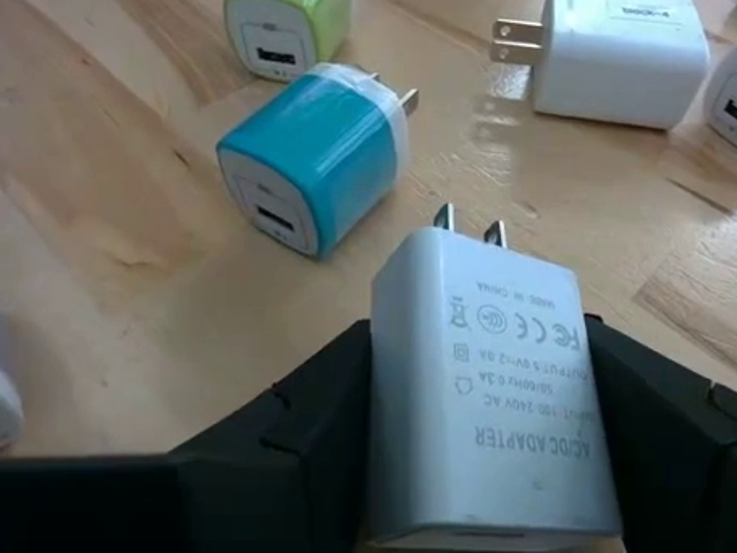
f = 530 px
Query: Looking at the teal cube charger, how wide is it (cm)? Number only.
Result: 4.5
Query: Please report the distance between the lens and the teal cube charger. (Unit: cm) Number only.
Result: 10.8
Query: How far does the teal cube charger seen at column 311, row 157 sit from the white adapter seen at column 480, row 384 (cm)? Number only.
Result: 5.8
